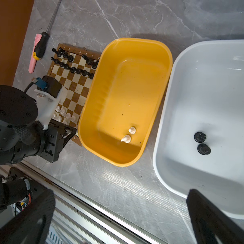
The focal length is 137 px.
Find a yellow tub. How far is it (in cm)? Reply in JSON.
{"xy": [98, 88], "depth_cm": 33.7}
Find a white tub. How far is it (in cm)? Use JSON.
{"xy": [183, 95], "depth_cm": 29.3}
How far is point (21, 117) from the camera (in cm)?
16.3
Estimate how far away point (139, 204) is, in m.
0.306
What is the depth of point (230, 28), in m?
0.278
